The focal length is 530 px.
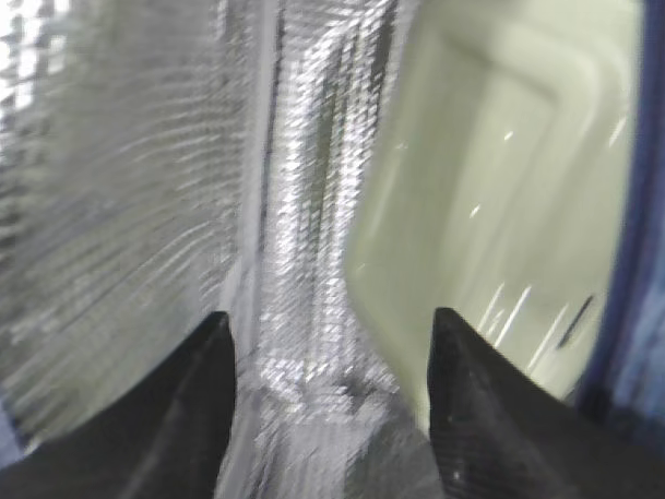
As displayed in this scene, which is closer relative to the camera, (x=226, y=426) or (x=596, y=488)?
(x=596, y=488)

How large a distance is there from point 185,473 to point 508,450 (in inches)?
1.95

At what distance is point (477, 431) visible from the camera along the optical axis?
0.292 feet

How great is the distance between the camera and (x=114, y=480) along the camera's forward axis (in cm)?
6.3

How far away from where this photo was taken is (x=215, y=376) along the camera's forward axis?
10.3 cm

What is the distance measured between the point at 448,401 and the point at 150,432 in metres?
0.057

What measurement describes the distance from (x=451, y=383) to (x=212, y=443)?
0.047 m

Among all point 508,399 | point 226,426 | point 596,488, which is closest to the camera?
point 596,488

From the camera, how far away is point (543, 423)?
7.7cm

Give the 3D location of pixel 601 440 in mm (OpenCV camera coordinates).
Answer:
(36, 25, 73)

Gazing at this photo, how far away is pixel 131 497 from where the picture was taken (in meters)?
0.063

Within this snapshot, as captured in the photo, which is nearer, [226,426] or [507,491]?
[507,491]

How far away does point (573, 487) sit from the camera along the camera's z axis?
2.39 inches

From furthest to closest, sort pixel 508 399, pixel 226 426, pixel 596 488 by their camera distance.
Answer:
pixel 226 426, pixel 508 399, pixel 596 488

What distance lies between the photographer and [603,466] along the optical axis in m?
0.066

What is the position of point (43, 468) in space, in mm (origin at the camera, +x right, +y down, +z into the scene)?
(-35, 27, 66)

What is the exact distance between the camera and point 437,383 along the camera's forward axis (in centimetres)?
11.4

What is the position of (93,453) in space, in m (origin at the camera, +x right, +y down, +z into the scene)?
(-0.030, 0.026, 0.070)

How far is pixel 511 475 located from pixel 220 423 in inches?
2.28

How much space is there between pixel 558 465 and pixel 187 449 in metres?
0.055

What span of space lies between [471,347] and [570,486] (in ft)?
0.132

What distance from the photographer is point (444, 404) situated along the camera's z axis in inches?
4.26
